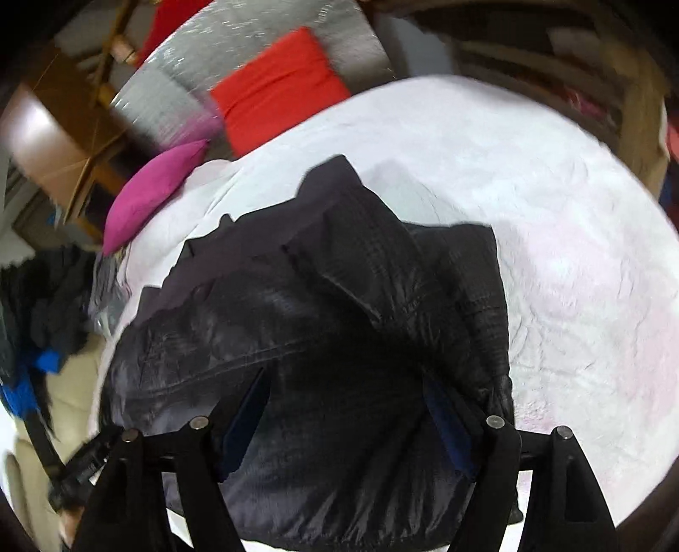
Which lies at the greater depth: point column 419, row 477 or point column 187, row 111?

point column 187, row 111

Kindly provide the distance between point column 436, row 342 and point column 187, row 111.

approx. 108.5 centimeters

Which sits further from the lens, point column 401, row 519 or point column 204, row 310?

point column 204, row 310

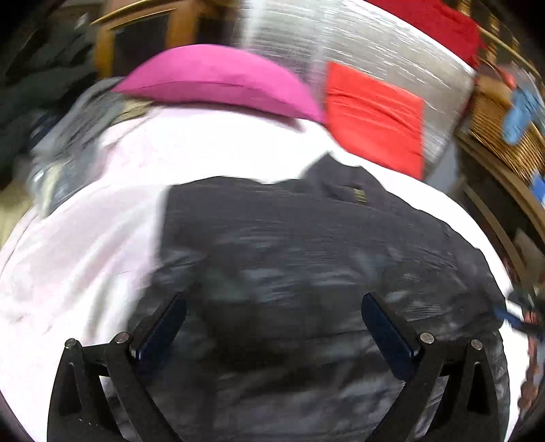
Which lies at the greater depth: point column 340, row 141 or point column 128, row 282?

point column 340, row 141

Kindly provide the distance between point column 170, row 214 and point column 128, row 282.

approx. 8.3 centimeters

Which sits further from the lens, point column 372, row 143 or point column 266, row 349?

point column 372, row 143

